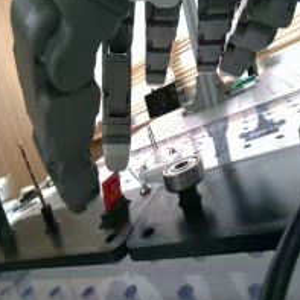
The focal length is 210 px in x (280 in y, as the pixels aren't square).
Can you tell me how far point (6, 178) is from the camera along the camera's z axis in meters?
0.990

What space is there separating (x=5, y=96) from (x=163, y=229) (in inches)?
110.79

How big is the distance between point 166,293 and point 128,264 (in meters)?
0.031

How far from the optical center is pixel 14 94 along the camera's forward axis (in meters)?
2.435

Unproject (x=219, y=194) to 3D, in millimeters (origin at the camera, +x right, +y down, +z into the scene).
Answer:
(38, 18, 113)

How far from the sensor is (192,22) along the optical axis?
0.468 meters

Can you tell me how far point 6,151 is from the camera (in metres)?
2.338

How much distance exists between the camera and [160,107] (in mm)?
2540

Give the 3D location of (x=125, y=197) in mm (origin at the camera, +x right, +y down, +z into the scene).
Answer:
(-20, 29, 170)

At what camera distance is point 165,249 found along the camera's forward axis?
9.6 cm

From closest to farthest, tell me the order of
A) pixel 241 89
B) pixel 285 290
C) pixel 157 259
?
pixel 285 290
pixel 157 259
pixel 241 89

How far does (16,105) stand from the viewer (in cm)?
247.3

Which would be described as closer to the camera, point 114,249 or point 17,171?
point 114,249

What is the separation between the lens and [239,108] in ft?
1.042

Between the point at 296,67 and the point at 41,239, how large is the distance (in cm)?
51.0

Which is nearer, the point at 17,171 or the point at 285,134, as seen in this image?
the point at 285,134

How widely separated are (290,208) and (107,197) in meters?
0.106
